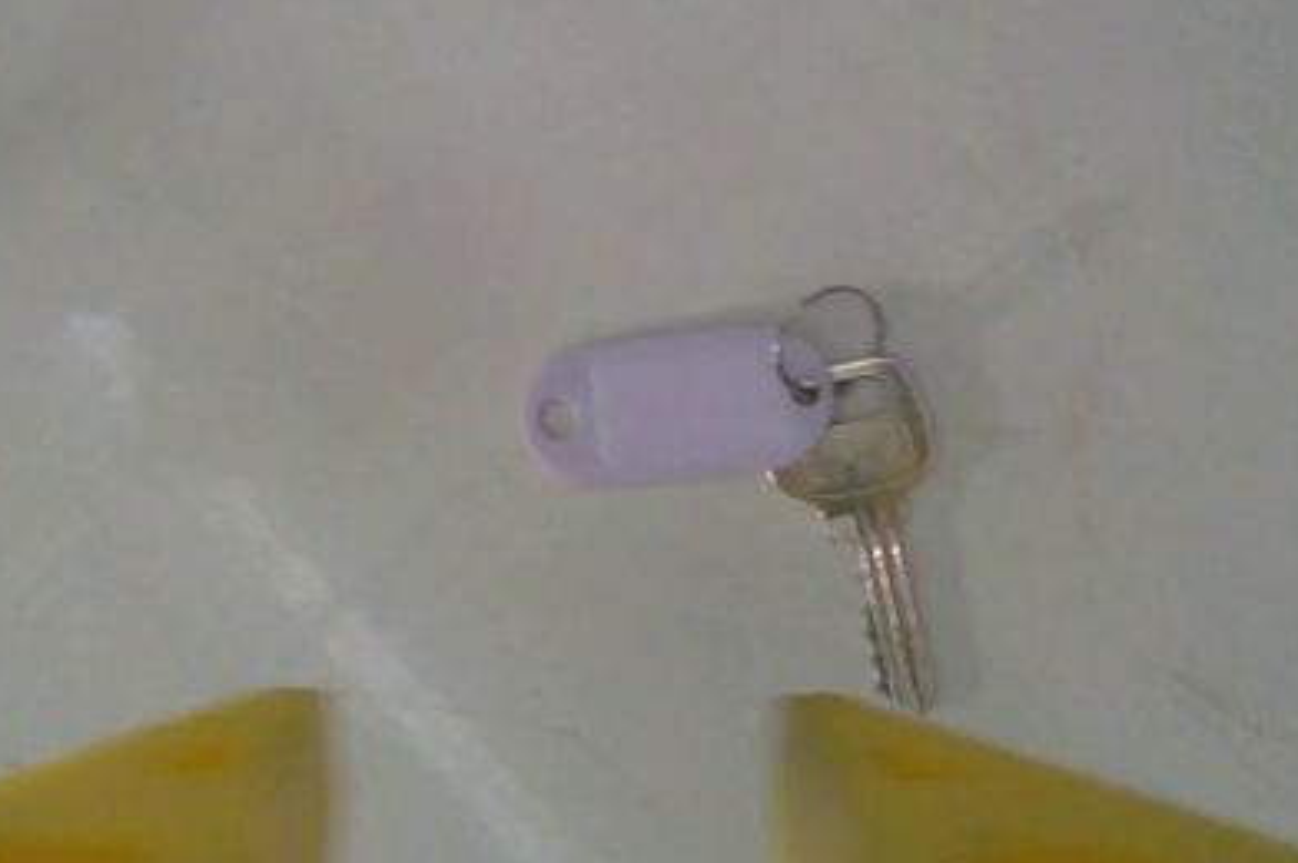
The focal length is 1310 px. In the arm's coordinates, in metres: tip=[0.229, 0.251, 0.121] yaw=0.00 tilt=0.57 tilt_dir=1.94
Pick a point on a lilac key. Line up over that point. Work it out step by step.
Lilac key: at (722, 399)
Going straight down, the gripper lands at: (711, 547)
Error right in the image ≈ 0.001 m
Error up in the image ≈ 0.023 m
Image right, in the arm's axes = (cos(yaw), sin(yaw)) = (cos(0.00), sin(0.00)) = (1.000, 0.000)
Image up, in the arm's axes = (-sin(yaw), cos(yaw)) = (0.000, 1.000)
Move = error right × image right + error up × image up = 0.001 × (1.000, 0.000) + 0.023 × (0.000, 1.000) = (0.001, 0.023) m
Goal = tip + move = (0.229, 0.251) + (0.001, 0.023) = (0.230, 0.274) m
Distance to move = √(0.001² + 0.023²) = 0.023 m
Lined up already (within 0.02 m)? 0.023 ≥ 0.02, so no
